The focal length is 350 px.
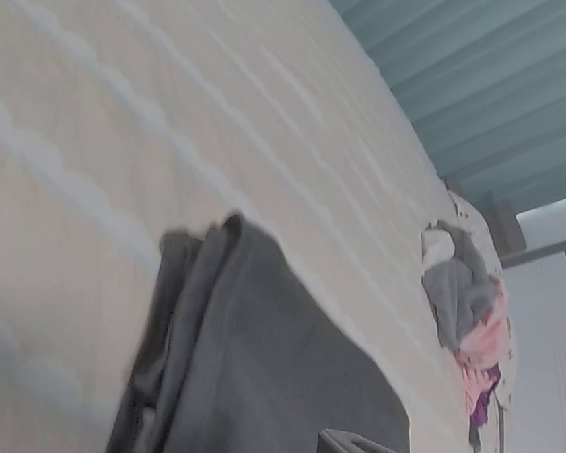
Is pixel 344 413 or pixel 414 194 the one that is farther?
pixel 414 194

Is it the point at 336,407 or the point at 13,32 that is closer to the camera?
the point at 13,32

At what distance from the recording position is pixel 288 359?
7.53 inches

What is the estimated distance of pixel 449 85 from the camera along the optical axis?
1.532m

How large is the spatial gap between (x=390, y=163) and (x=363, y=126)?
0.104 meters

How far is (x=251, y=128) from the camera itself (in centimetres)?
28.5

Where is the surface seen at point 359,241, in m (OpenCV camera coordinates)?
(0.082, 0.015, 0.391)

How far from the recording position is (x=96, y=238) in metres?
0.136

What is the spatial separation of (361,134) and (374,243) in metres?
0.211

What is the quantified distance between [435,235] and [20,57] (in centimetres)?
67.6

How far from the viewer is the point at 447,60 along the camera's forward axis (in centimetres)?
146.3

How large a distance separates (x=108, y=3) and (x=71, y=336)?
8.88 inches

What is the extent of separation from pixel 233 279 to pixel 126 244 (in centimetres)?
5.4

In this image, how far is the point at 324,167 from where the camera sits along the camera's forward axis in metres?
0.384

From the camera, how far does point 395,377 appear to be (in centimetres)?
37.1

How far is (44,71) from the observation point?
0.142 metres

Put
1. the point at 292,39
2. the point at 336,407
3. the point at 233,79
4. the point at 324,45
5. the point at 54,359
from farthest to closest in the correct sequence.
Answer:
the point at 324,45, the point at 292,39, the point at 233,79, the point at 336,407, the point at 54,359

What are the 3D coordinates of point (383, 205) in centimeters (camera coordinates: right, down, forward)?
(14.5, -3.1, 52.4)

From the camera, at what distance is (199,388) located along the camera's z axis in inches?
5.17

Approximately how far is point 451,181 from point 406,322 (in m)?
1.574

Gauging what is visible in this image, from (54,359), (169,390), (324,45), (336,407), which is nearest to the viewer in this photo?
(54,359)

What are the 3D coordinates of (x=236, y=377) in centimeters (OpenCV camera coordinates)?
(-1.8, 6.8, 15.1)
